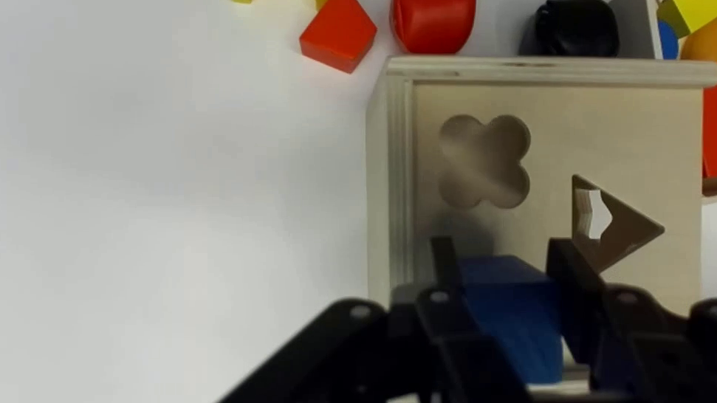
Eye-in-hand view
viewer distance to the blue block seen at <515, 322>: 150mm.
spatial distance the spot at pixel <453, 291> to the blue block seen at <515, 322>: 33mm.
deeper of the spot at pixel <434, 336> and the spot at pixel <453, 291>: The spot at pixel <453, 291>.
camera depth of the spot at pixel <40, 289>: 339mm.
